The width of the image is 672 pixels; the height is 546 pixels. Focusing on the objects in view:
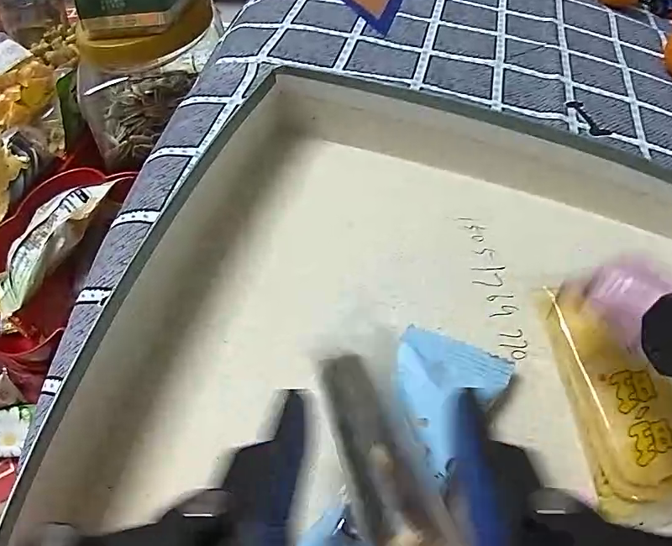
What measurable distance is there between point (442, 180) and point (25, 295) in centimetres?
25.8

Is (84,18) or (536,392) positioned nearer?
(536,392)

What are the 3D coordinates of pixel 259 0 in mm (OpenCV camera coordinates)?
(-54, -178, 305)

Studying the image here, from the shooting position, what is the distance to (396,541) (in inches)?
4.54

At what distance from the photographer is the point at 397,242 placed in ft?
0.638

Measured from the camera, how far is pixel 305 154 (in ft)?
0.727

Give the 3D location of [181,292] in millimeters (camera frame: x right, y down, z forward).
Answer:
(-54, 7, 175)

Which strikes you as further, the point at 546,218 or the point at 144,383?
the point at 546,218

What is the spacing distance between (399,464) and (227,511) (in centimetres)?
6.1

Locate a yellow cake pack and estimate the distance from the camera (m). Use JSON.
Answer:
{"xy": [629, 417], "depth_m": 0.139}

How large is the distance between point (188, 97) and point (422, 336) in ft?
0.573

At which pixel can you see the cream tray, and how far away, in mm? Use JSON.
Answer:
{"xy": [391, 198], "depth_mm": 207}

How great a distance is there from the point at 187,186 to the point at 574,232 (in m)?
0.153

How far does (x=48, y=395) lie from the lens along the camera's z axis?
0.538 feet

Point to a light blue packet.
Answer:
[440, 390]

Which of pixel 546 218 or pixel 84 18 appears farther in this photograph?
pixel 84 18

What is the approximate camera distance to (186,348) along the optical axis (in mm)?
170

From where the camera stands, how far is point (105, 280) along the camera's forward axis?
0.187 meters

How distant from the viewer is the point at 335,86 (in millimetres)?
205

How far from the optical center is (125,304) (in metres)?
0.147
